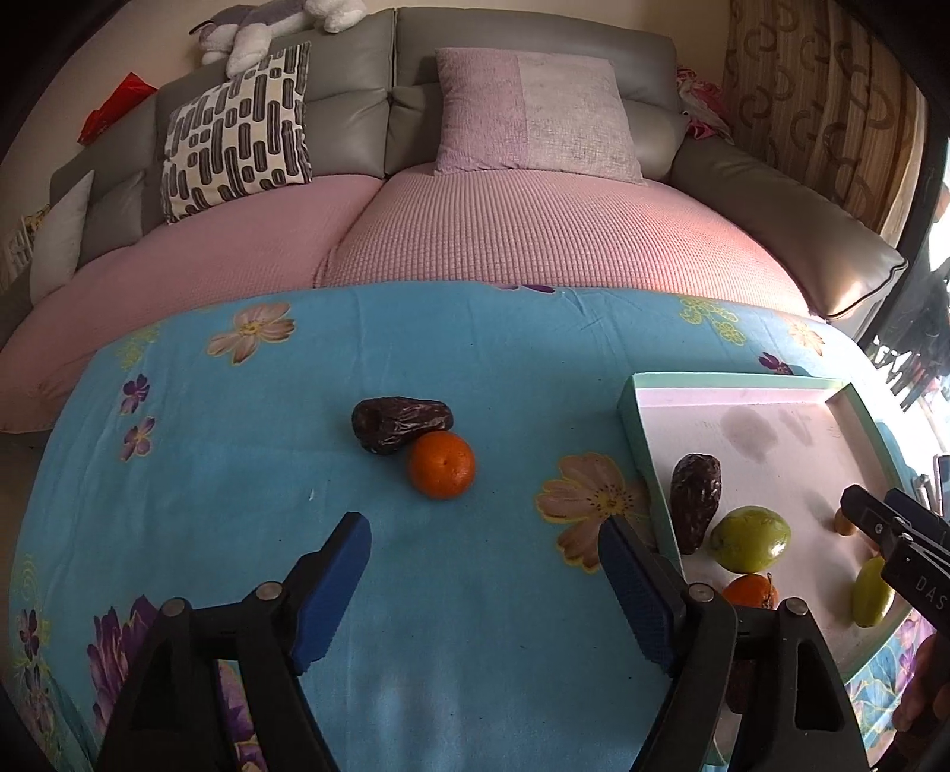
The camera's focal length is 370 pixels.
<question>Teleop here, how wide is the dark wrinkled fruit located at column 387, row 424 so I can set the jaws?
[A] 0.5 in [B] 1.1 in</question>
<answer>B</answer>
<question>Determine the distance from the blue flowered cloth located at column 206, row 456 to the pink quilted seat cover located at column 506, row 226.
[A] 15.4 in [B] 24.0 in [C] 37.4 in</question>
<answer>A</answer>
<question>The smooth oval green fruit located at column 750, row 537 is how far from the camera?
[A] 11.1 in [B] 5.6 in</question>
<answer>B</answer>
